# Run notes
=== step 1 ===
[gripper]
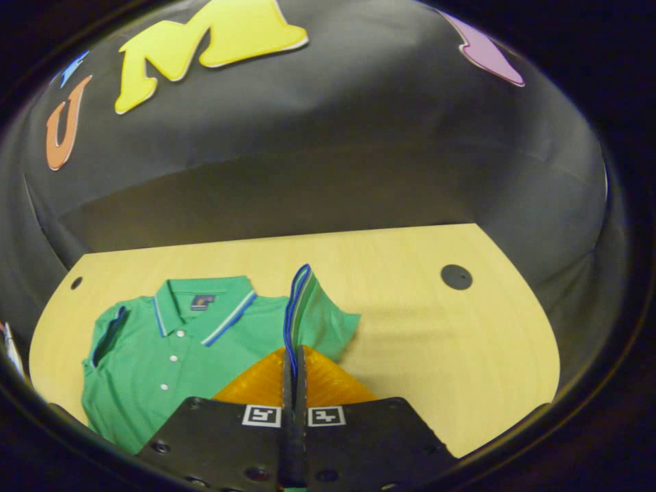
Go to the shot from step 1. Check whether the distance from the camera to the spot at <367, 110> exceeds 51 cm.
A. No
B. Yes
A

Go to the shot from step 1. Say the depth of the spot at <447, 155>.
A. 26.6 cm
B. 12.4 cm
A

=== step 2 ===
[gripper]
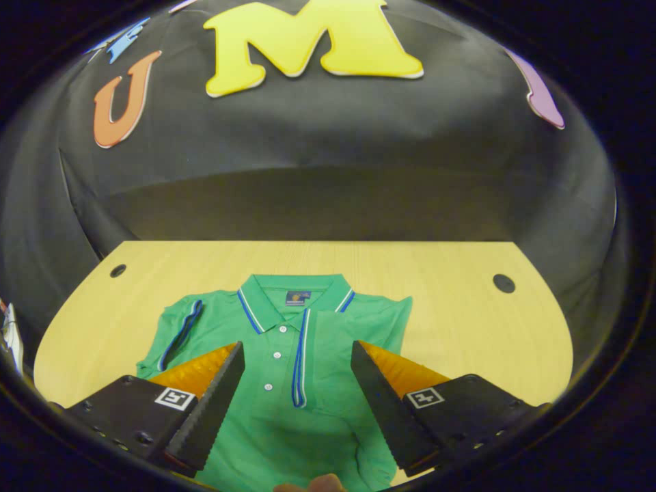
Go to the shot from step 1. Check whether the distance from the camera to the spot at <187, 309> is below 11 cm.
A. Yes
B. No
B

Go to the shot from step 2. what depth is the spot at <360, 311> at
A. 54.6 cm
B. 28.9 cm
B

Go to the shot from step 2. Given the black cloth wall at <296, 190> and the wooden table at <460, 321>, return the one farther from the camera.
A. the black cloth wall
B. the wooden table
A

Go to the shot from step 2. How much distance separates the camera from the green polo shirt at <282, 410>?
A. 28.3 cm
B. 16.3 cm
B

